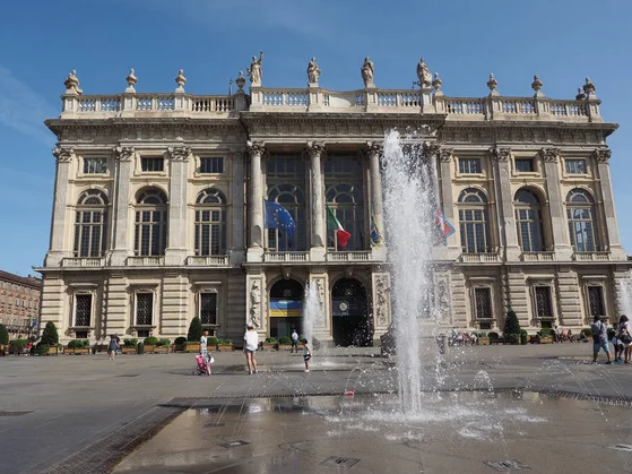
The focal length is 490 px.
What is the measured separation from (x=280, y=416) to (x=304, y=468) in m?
3.20

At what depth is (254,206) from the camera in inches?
1468

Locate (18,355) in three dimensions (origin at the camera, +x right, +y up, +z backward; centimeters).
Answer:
(-2052, -819, -3363)

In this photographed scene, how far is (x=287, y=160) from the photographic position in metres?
40.6

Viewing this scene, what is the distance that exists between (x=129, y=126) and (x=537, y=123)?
3340cm

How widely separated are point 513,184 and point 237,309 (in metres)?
24.8

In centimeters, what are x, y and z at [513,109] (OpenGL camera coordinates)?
(1700, 1099, -4262)

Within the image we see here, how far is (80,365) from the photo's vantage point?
22.0m

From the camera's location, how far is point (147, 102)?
131 ft

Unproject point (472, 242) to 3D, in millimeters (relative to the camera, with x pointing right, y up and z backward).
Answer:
(12761, -460, -40543)

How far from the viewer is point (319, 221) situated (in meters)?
37.6

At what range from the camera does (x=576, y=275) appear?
39.6 metres

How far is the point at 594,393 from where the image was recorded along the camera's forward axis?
10440 millimetres

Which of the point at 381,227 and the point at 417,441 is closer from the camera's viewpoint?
the point at 417,441

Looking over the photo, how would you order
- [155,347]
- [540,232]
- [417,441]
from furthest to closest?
[540,232], [155,347], [417,441]

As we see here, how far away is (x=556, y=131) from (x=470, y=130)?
7554 mm

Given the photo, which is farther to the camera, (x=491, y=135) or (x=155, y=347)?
(x=491, y=135)

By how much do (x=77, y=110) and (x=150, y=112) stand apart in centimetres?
598

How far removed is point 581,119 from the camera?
141ft

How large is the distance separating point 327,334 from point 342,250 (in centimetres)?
669

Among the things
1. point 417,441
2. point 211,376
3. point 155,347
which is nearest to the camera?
point 417,441

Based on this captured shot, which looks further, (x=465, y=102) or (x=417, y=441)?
(x=465, y=102)

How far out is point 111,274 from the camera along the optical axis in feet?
119
